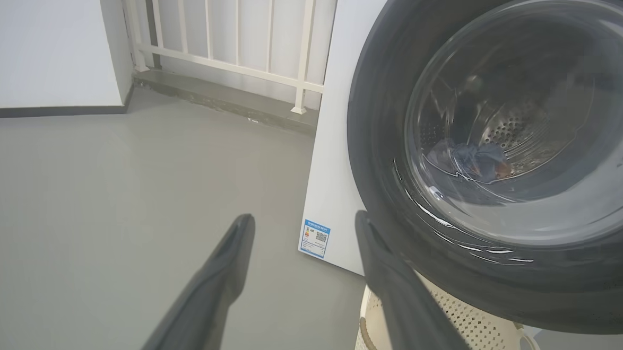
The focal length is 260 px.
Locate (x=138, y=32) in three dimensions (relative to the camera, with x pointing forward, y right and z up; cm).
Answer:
(145.3, -96.1, 79.6)

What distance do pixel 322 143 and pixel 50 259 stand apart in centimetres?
67.9

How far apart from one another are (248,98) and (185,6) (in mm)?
539

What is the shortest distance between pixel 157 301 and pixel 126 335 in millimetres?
79

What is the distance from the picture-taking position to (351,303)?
0.586 metres

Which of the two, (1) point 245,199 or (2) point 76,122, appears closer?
(1) point 245,199

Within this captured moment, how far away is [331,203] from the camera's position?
57.1 cm

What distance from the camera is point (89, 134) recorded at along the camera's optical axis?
42.95 inches

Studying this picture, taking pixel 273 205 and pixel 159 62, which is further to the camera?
pixel 159 62

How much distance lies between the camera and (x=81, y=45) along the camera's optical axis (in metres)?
1.111

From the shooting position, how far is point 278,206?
859mm

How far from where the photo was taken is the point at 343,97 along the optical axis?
0.462 metres

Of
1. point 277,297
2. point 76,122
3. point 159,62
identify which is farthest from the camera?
point 159,62

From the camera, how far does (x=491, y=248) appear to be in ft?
1.428

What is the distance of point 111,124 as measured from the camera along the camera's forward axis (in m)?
1.197

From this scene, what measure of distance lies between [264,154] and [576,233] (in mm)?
1006

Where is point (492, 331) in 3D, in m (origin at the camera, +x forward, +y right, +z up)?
(0.480, 0.362, -0.312)

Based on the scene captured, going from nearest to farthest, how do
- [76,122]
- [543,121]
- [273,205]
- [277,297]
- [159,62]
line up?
[543,121] → [277,297] → [273,205] → [76,122] → [159,62]

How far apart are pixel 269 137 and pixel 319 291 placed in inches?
34.69

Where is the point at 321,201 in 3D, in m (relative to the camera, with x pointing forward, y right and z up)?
(0.578, 0.023, -0.061)

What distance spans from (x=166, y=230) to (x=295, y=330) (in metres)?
0.438

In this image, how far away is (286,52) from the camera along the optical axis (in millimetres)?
1304

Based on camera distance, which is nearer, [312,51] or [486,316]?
[486,316]
